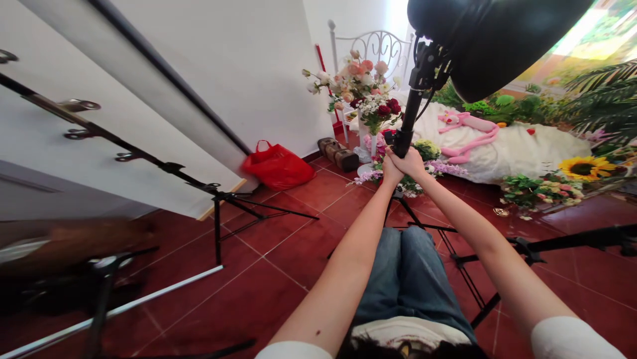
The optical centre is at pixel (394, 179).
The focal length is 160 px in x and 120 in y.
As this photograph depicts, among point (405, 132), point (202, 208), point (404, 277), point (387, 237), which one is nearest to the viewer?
point (405, 132)

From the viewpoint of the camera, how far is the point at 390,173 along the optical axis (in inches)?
15.94

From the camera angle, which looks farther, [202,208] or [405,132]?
[202,208]

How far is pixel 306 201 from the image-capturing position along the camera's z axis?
130.6 cm

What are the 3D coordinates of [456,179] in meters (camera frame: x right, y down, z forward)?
(0.677, 0.001, 1.728)

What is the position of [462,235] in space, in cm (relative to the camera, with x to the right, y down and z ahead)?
(12.8, 13.7, 29.6)

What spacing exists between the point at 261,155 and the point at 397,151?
52.68 inches

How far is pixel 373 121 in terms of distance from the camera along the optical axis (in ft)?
3.258

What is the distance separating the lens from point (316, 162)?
174.5 centimetres

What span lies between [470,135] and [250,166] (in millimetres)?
1923

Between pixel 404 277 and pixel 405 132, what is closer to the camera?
pixel 405 132

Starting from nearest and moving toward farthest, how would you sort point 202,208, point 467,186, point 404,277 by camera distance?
1. point 404,277
2. point 202,208
3. point 467,186

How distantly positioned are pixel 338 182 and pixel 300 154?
22.49 inches

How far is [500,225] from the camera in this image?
1.497 m

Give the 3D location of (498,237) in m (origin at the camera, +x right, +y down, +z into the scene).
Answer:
(0.176, 0.129, 0.267)

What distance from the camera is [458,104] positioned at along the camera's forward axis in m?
2.188

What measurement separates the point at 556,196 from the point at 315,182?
73.13 inches

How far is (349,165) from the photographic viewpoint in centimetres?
154.2

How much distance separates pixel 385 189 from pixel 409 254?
1.159ft

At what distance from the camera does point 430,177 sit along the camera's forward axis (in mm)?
366

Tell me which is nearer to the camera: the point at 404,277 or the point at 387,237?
the point at 404,277

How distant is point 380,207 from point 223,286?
3.976 ft

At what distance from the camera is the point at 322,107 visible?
4.410 feet
